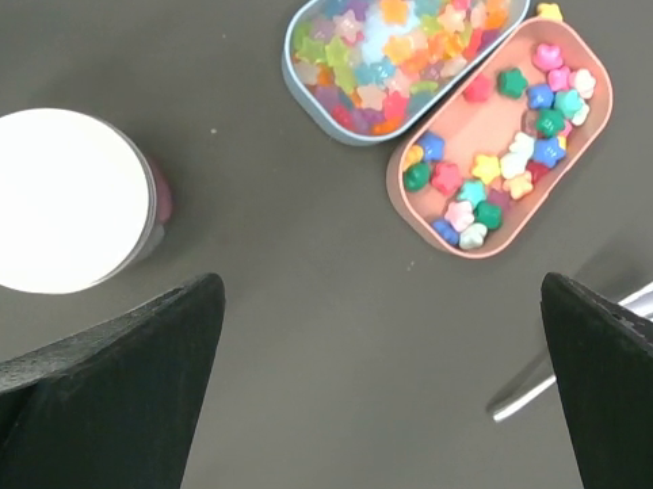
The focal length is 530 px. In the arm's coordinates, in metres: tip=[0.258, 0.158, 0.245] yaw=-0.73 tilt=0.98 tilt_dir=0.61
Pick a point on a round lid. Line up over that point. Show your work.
Round lid: at (57, 198)
Spot straight below the gripper: (280, 260)
Error right in the picture ≈ -0.112 m
Error up in the picture ≈ 0.031 m
Picture right, in the arm's axes = (cos(yaw), sin(yaw)) = (cos(-0.73), sin(-0.73)) = (0.745, -0.667)
Picture up, in the arm's axes = (-sin(yaw), cos(yaw)) = (0.667, 0.745)
Move = error right × picture right + error up × picture up = -0.112 × (0.745, -0.667) + 0.031 × (0.667, 0.745) = (-0.063, 0.098) m
Target = tip + move = (0.258, 0.158) + (-0.063, 0.098) = (0.195, 0.256) m
Length of the move = √((-0.063)² + 0.098²) = 0.117 m
Lined up before the move (within 0.02 m)? 0.117 ≥ 0.02, so no
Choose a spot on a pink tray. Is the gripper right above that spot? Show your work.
Pink tray: at (484, 128)
Spot straight below the gripper: (280, 260)
Error right in the picture ≈ 0.152 m
Error up in the picture ≈ 0.103 m
Picture right, in the arm's axes = (cos(yaw), sin(yaw)) = (cos(-0.73), sin(-0.73)) = (0.745, -0.667)
Picture up, in the arm's axes = (-sin(yaw), cos(yaw)) = (0.667, 0.745)
Move = error right × picture right + error up × picture up = 0.152 × (0.745, -0.667) + 0.103 × (0.667, 0.745) = (0.182, -0.025) m
Target = tip + move = (0.258, 0.158) + (0.182, -0.025) = (0.440, 0.133) m
Length of the move = √(0.182² + (-0.025)²) = 0.184 m
Lined up (within 0.02 m)? 0.184 ≥ 0.02, so no
